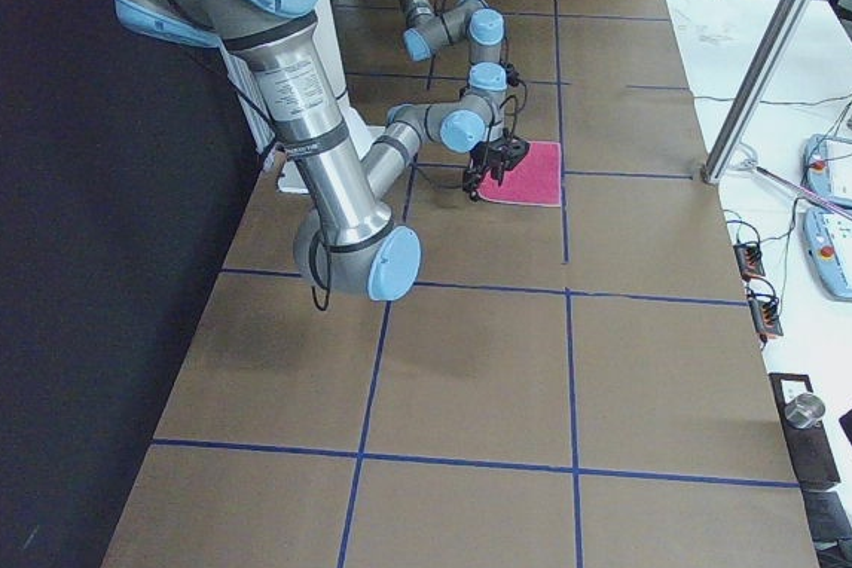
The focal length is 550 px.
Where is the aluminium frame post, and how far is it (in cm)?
(739, 116), 126.5 cm
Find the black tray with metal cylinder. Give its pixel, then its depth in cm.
(811, 448), 106.6 cm
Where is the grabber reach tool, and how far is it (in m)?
(742, 158), 1.631 m
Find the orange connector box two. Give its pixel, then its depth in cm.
(763, 307), 129.3 cm
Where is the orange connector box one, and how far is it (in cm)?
(750, 257), 137.2 cm
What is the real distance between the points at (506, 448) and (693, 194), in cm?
84.7
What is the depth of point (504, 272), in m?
1.269
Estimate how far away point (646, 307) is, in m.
1.213
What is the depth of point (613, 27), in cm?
187.3
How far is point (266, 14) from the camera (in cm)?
59.6
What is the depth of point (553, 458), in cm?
101.7
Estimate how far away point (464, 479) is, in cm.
99.5
